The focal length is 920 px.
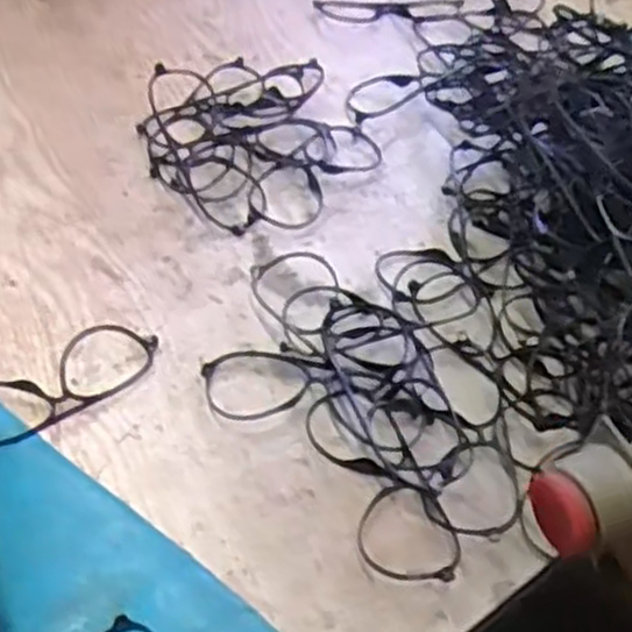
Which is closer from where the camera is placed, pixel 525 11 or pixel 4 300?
pixel 4 300

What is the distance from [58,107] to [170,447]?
363 mm

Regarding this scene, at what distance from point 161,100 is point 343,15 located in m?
0.256

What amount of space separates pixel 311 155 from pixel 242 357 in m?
0.219

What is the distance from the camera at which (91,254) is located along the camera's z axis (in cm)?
66.1

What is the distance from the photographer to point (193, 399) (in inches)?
23.24

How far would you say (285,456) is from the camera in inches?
22.32

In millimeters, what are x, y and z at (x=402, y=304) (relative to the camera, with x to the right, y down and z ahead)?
(61, -8, 660)

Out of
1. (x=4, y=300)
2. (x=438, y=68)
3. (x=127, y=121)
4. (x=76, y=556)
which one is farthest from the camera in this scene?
(x=438, y=68)

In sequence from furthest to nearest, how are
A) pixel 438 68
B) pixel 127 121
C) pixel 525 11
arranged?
pixel 525 11, pixel 438 68, pixel 127 121

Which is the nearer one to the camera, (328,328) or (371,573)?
(371,573)

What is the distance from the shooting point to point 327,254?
27.18 inches

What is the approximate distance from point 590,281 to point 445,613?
0.248m

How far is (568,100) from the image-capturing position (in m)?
0.669

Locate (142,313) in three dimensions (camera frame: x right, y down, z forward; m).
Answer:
(-0.121, -0.002, 0.633)

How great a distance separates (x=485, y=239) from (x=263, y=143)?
197mm

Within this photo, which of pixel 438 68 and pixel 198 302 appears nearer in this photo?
pixel 198 302

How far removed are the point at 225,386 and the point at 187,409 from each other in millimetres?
29

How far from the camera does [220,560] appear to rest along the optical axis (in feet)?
1.690

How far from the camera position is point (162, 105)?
31.02 inches

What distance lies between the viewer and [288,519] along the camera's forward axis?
537 mm

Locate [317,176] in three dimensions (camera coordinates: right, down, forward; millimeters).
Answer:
(1, -114, 746)

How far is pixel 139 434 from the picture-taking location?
0.564 meters
